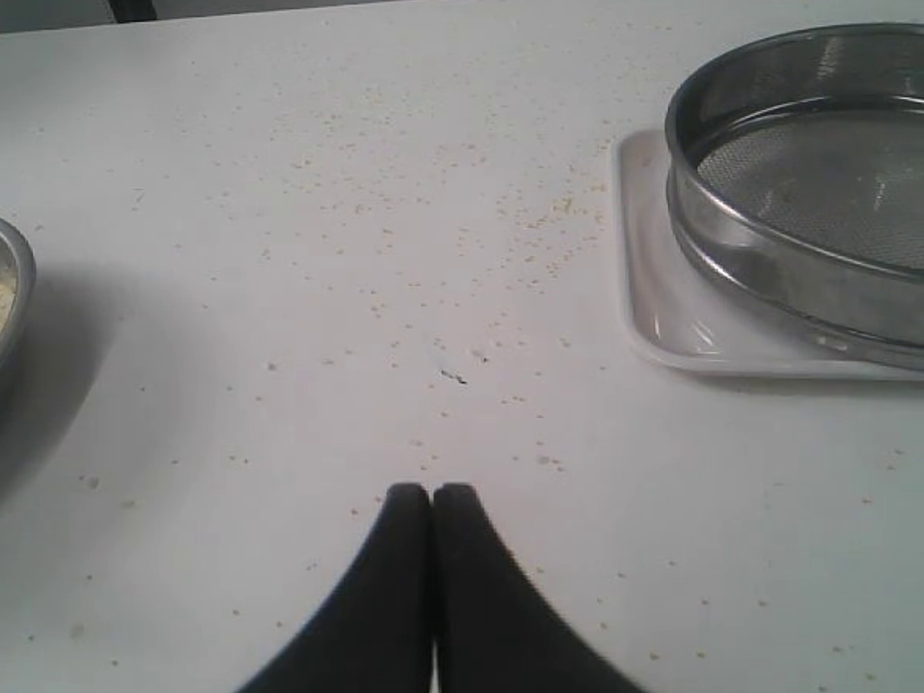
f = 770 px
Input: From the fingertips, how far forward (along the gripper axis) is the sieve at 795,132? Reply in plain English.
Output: 321 millimeters more.
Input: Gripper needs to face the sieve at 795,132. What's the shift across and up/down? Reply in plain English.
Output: Jog 196 millimeters right and 27 millimeters up.
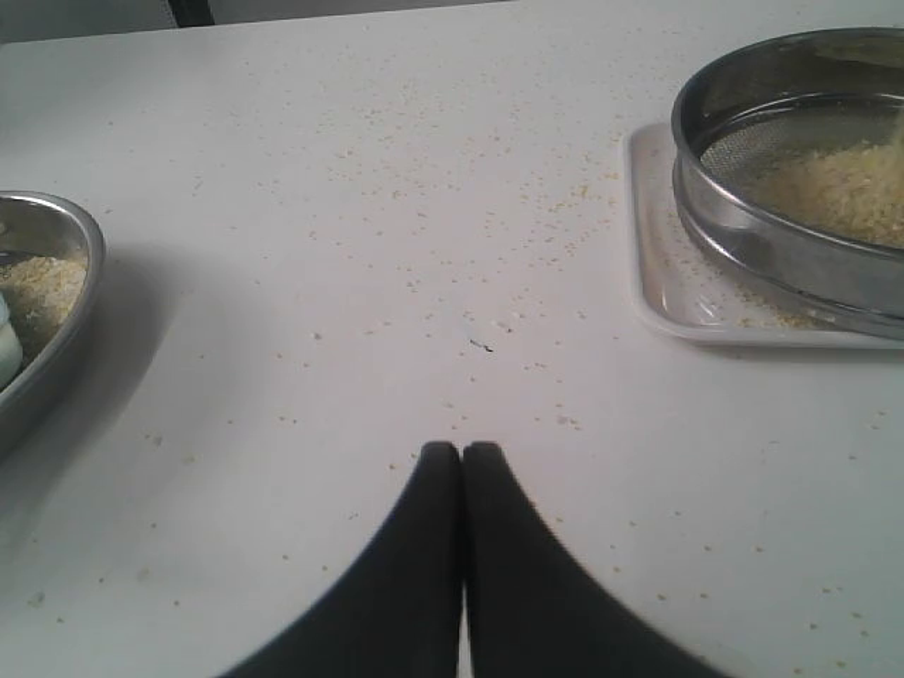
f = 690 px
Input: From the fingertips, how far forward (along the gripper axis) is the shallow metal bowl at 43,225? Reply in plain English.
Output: 284 millimeters more.
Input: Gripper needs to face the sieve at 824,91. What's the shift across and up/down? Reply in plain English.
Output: Jog 219 millimeters right and 46 millimeters up.
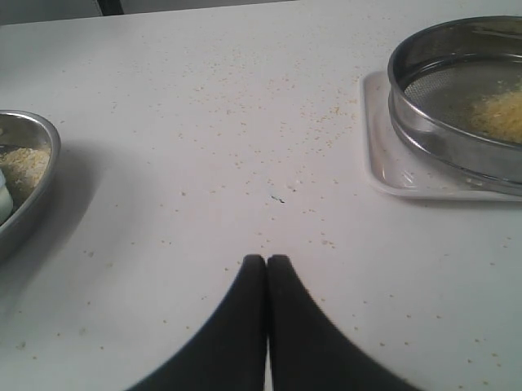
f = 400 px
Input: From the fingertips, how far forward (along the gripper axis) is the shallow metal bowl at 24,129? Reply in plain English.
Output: 284 millimeters more.
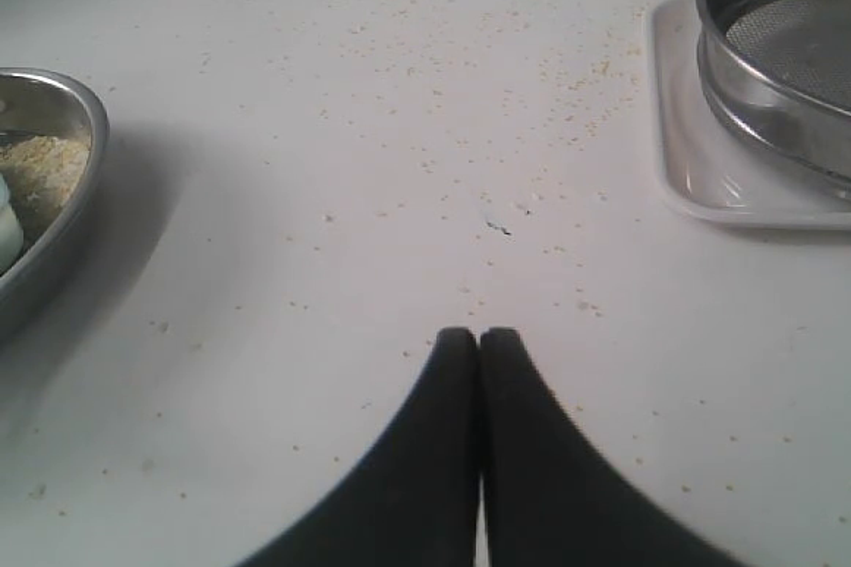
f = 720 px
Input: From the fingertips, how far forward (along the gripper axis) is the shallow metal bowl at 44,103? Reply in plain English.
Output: 284 millimeters more.
